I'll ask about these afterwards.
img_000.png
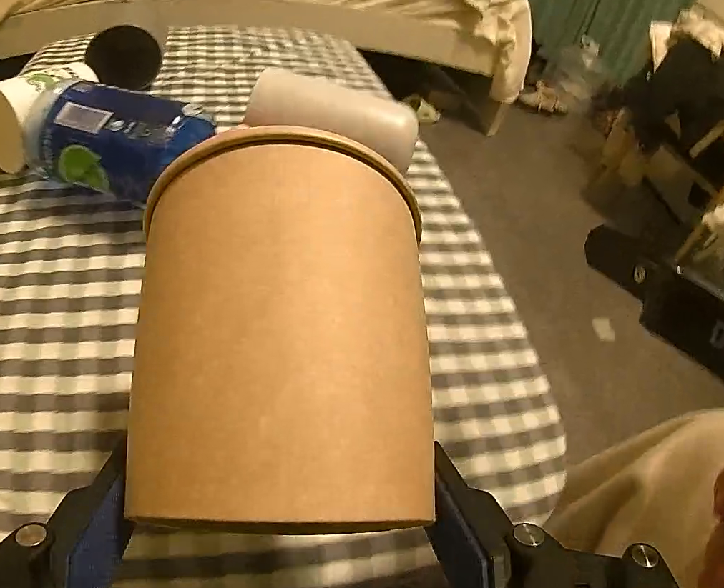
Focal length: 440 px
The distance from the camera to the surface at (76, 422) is 6.1 inches.
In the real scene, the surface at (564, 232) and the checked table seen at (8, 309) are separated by 57.9 inches, point to point.
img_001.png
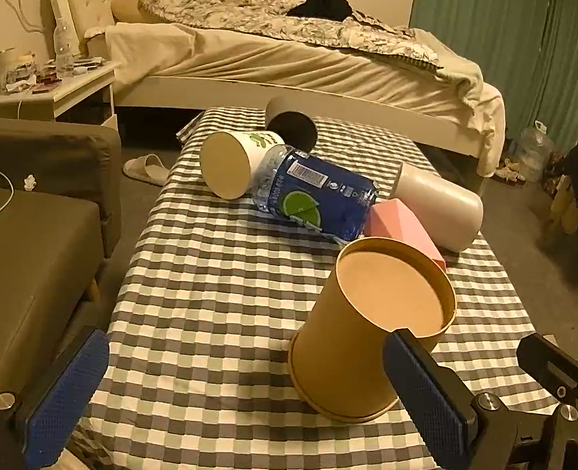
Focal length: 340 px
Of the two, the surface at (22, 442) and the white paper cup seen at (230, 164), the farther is the white paper cup seen at (230, 164).
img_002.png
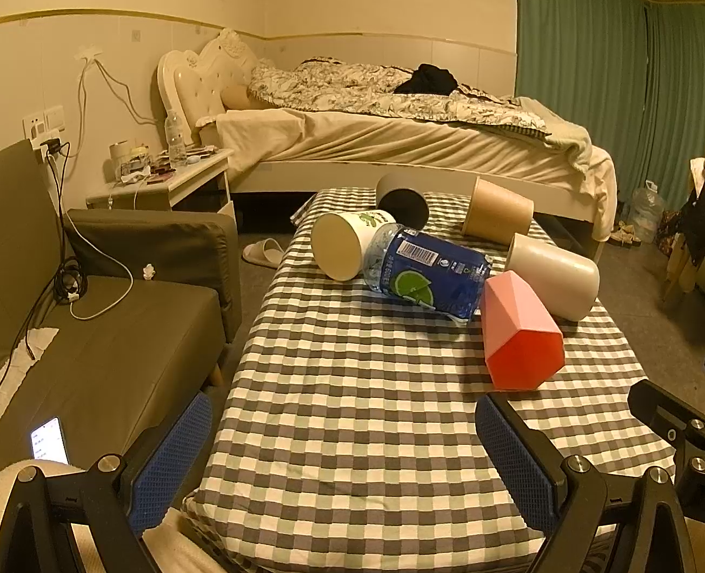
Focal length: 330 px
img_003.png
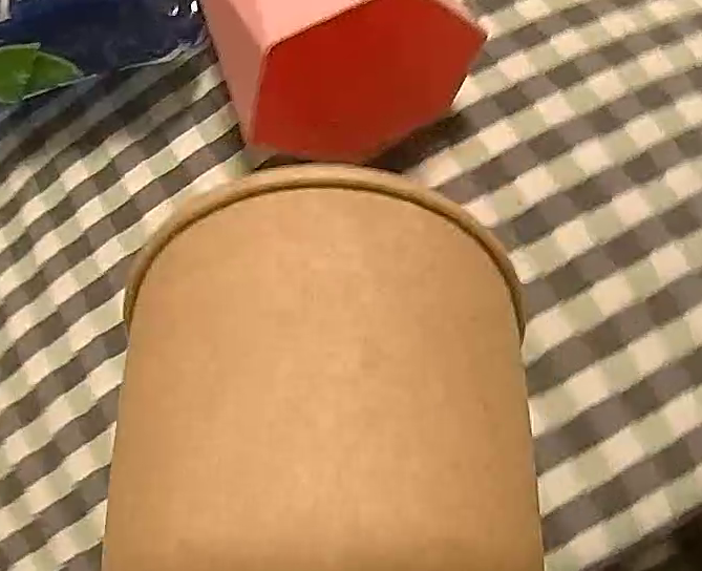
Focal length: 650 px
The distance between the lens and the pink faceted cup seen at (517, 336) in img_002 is 8.3 inches.
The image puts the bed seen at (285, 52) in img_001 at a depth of 46.8 inches.
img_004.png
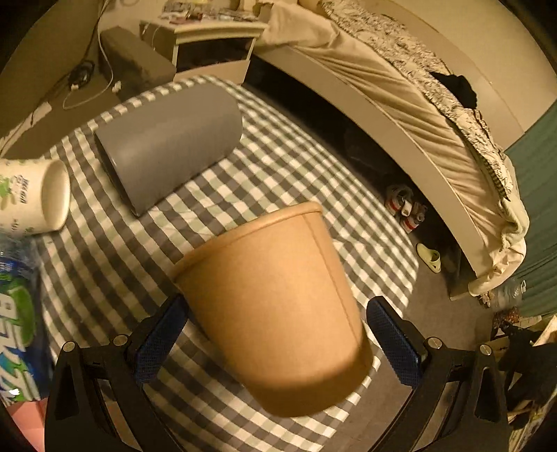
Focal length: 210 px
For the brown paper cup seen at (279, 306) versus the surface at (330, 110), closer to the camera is the brown paper cup seen at (279, 306).
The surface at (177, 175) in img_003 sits 8.1 inches from the camera.
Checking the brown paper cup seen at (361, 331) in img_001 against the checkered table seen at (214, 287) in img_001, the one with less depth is the brown paper cup.
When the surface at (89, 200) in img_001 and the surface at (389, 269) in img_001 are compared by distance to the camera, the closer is the surface at (389, 269) in img_001.
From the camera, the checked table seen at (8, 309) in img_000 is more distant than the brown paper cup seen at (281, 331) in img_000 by 3.7 inches.
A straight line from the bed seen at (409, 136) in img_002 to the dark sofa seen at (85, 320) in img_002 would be 49.3 inches long.
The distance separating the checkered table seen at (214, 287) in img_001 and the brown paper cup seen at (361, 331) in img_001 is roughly 5.5 inches.
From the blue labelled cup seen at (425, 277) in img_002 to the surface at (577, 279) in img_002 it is 6.3 inches.
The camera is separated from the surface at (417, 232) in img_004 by 41.7 inches.
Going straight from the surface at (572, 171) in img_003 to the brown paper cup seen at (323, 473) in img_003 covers 5.4 inches.
